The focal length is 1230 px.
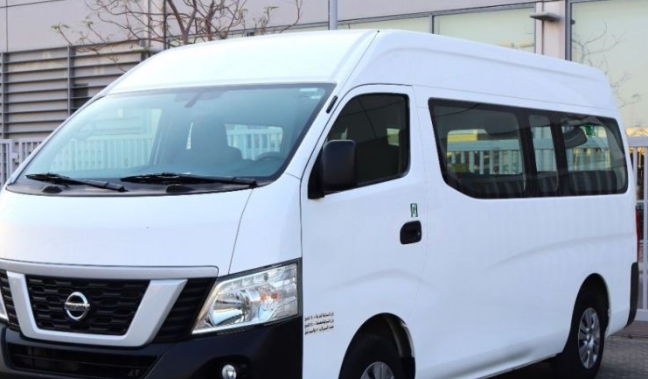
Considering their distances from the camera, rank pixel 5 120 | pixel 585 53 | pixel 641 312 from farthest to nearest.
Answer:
pixel 5 120 > pixel 585 53 > pixel 641 312

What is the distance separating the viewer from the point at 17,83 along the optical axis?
2351 cm

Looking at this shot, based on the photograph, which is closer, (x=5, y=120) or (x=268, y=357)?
(x=268, y=357)

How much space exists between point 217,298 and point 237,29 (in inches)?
593

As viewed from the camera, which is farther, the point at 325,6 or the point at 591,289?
the point at 325,6

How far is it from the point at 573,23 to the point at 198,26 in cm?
530

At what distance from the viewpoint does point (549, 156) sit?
27.4 feet

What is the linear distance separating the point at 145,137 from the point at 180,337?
1.50 m

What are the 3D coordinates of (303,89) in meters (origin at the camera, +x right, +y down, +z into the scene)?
(-0.10, -0.52, 6.44)

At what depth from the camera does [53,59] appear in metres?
22.9

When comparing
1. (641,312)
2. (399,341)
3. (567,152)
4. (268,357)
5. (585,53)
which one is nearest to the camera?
(268,357)

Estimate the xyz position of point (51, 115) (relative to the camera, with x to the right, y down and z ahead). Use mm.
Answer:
(-5157, -1404, 23318)

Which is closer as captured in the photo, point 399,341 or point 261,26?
point 399,341

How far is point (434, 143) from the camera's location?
693 cm

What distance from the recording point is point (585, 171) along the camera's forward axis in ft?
29.0

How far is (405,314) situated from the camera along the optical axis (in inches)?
257

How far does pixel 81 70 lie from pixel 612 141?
48.7 feet

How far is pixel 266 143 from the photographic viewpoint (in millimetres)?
6169

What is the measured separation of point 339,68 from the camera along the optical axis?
21.3ft

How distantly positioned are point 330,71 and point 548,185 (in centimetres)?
239

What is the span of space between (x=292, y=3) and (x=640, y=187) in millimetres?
9031

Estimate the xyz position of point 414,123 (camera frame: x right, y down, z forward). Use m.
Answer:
(0.50, -0.36, 6.81)

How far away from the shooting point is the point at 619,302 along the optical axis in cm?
933
